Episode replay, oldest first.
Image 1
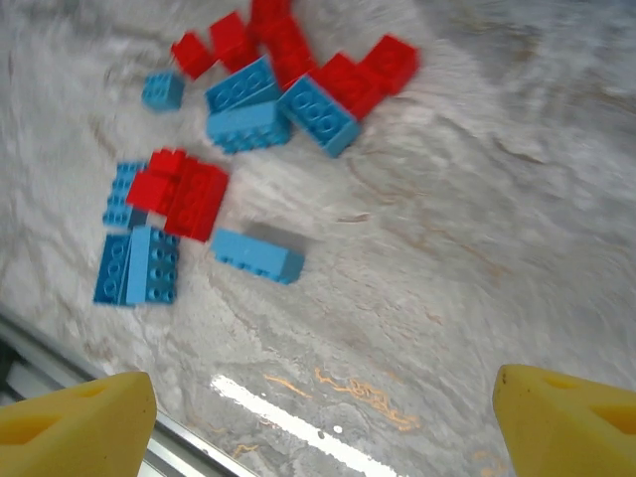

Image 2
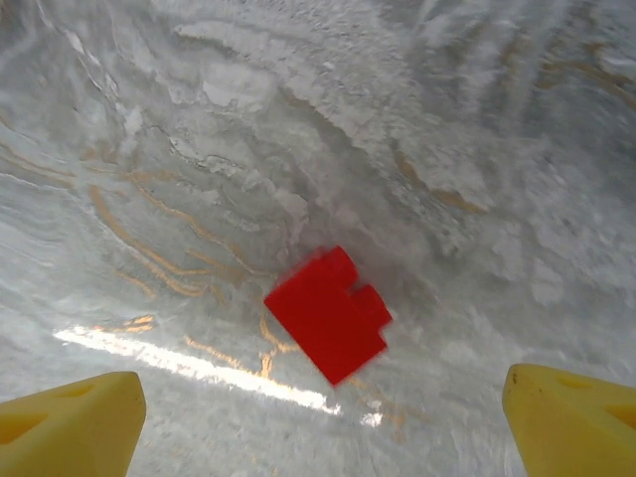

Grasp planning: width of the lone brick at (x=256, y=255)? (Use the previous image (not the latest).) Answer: 2.5 cm
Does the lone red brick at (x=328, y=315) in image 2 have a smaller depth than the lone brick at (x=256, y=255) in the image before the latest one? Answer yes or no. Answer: yes
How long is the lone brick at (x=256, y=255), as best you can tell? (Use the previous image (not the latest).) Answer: 7.1 cm
